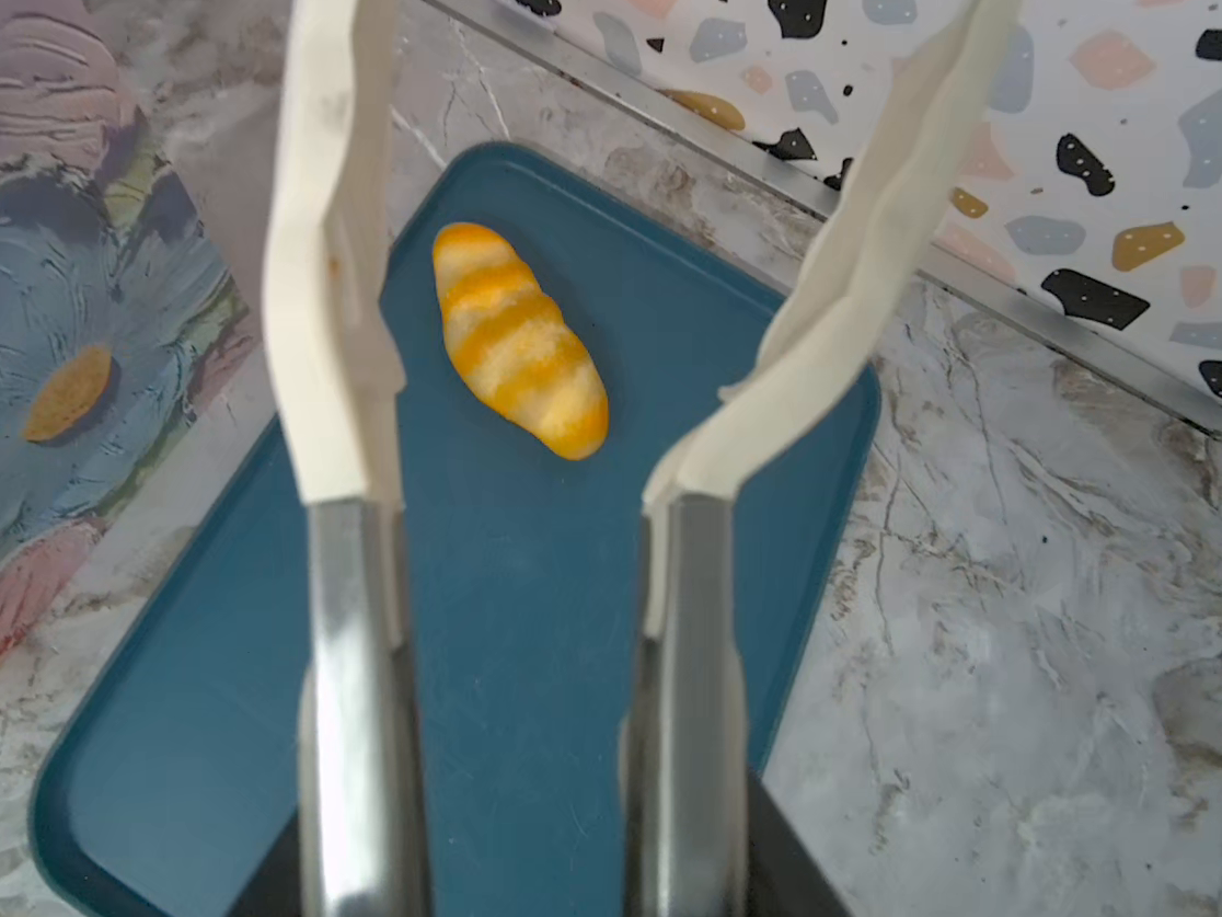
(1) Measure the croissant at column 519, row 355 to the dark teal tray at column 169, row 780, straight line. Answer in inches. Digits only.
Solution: 8.8
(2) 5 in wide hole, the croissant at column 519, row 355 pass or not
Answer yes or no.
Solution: Yes
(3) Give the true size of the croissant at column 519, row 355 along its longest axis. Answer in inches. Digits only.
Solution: 5.1
